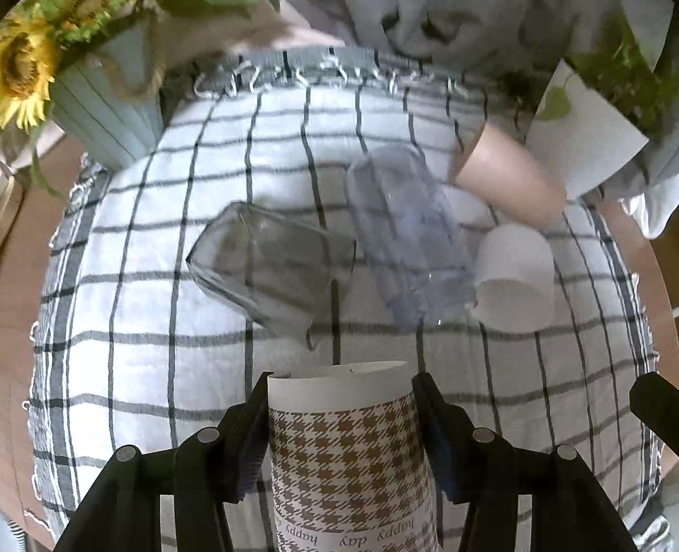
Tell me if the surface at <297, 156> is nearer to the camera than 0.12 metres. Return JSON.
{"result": false}

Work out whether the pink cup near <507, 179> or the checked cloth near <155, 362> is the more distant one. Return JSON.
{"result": "pink cup"}

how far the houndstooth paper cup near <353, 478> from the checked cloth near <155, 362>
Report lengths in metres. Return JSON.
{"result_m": 0.180}

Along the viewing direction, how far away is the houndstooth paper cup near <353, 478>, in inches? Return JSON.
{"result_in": 2.7}

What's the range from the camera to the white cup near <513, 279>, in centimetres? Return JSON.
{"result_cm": 16.5}

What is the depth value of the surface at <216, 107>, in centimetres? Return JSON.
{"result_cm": 31.1}

